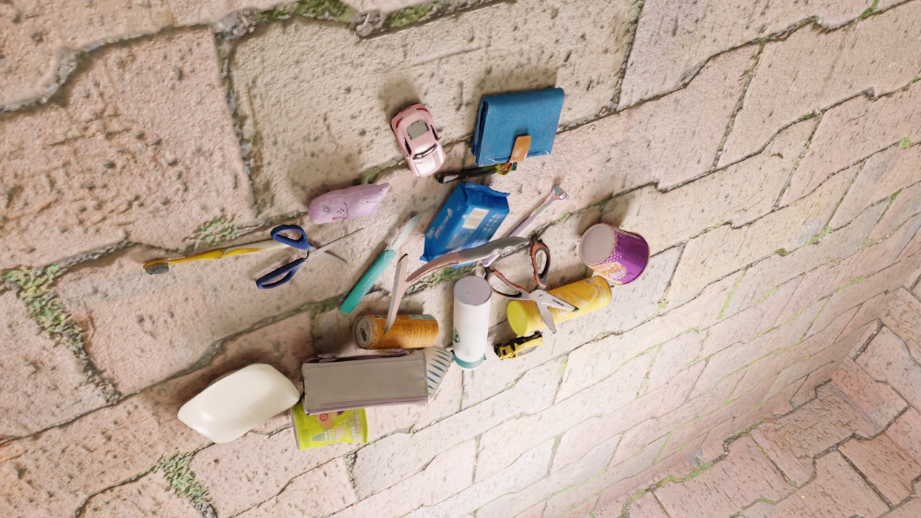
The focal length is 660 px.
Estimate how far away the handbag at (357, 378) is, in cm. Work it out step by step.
Edge pixels: (302, 390), (427, 378)
True size ≈ 20.6 cm
Apparent size = √((427 - 302)² + (390 - 378)²) = 126 px
Distance = focal length · true size / apparent size = 660 · 20.6 / 126 = 107.9 cm
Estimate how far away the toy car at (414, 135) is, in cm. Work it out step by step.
Edge pixels: (405, 107), (434, 173)
True size ≈ 9.5 cm
Apparent size = √((434 - 405)² + (173 - 107)²) = 72 px
Distance = focal length · true size / apparent size = 660 · 9.5 / 72 = 87.1 cm
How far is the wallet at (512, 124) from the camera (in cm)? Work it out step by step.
Edge pixels: (475, 125), (558, 125)
True size ≈ 11.8 cm
Apparent size = 558 - 475 = 83 px
Distance = focal length · true size / apparent size = 660 · 11.8 / 83 = 93.8 cm
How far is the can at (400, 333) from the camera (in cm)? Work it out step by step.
Edge pixels: (352, 331), (439, 330)
True size ≈ 14.7 cm
Apparent size = √((439 - 352)² + (331 - 330)²) = 87 px
Distance = focal length · true size / apparent size = 660 · 14.7 / 87 = 111.5 cm
